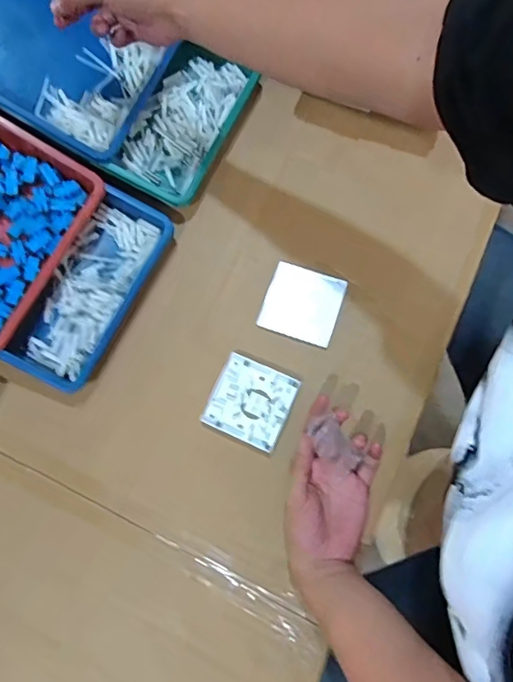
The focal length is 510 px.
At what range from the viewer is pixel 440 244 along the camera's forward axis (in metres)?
0.61

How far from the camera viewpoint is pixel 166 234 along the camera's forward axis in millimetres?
627

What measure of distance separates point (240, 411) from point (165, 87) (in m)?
0.44

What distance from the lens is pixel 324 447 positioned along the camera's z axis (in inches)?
20.75

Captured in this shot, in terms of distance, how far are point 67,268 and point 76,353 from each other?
107mm

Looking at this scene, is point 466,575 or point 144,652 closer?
point 466,575

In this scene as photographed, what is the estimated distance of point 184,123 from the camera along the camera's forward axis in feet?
2.15

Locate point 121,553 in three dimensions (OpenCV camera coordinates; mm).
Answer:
(-145, 227, 564)

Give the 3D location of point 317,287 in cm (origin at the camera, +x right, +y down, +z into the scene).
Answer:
(7.2, -6.7, 60.8)

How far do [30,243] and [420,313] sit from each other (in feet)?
1.54

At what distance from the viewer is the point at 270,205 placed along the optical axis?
0.65m

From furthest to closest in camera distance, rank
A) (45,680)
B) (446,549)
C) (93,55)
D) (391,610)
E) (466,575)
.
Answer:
(93,55) → (45,680) → (391,610) → (446,549) → (466,575)

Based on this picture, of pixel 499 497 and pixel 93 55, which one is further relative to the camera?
pixel 93 55

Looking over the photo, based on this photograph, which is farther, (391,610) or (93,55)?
(93,55)

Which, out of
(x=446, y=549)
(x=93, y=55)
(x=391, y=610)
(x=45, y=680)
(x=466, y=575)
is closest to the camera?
(x=466, y=575)

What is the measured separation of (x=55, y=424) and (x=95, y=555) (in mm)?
152

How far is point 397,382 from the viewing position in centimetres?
58.7

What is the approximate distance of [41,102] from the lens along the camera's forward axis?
1.971ft

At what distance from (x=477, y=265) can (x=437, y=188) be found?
0.11m

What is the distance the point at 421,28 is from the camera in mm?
340

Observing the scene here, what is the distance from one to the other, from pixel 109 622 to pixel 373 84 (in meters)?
0.57

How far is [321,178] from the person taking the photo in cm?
65.2

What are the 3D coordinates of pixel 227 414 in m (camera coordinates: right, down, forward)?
(-0.033, 0.081, 0.585)
